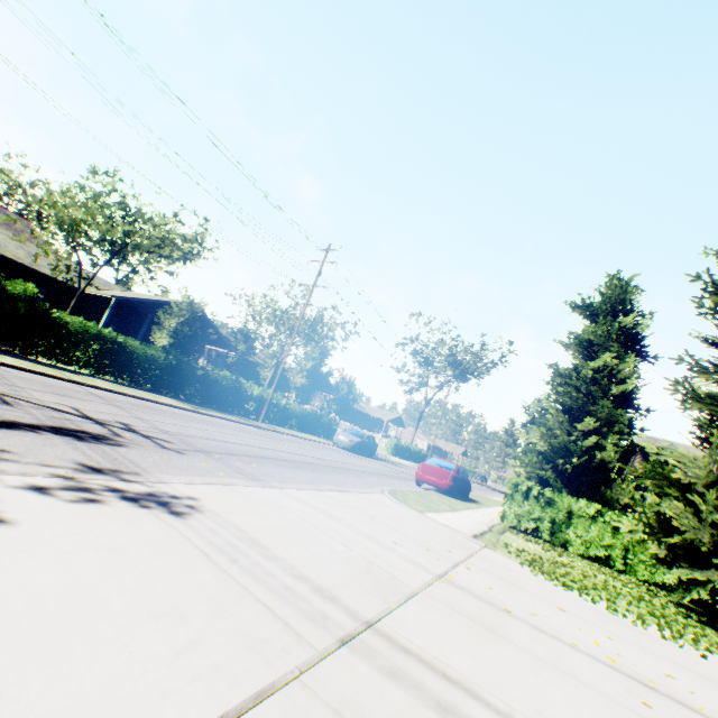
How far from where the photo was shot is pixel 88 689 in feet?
5.41

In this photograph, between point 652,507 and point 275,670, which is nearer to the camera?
point 275,670

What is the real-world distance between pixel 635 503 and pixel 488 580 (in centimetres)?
1173

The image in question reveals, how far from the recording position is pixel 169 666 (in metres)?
1.93

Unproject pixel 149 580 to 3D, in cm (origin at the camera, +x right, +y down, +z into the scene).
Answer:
(-149, 158, 256)

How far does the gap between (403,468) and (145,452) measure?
23632 mm

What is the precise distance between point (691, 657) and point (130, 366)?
62.9 ft

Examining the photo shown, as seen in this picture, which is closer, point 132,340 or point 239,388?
point 132,340

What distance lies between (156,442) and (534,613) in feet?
23.1

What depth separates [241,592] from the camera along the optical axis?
2846 millimetres

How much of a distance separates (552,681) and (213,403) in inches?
786

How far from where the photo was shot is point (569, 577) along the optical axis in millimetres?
7785

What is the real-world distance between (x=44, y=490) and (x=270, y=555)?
2227 millimetres

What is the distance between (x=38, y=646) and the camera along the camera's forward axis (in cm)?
176

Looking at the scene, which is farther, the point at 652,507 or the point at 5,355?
the point at 5,355

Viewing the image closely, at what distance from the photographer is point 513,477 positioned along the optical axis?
537 inches

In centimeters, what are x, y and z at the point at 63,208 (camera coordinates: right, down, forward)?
(-1432, -731, 1739)

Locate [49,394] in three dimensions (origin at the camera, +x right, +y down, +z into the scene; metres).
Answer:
(-7.13, 0.82, 8.28)

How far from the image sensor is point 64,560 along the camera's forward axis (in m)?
2.43

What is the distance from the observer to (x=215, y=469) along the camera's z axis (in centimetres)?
660

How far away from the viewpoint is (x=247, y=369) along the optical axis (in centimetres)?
5025

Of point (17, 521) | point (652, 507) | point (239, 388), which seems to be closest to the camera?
point (17, 521)

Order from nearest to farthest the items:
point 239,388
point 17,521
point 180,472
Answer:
1. point 17,521
2. point 180,472
3. point 239,388
